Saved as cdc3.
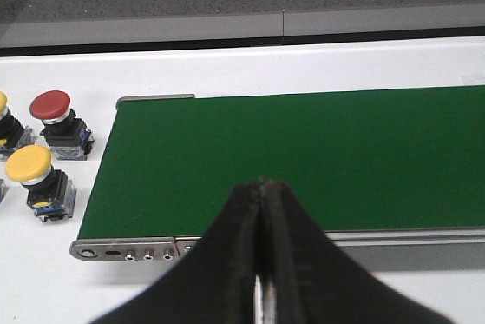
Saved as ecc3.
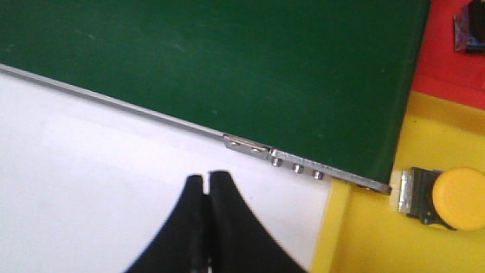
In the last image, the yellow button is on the right.
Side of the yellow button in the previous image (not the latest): left.
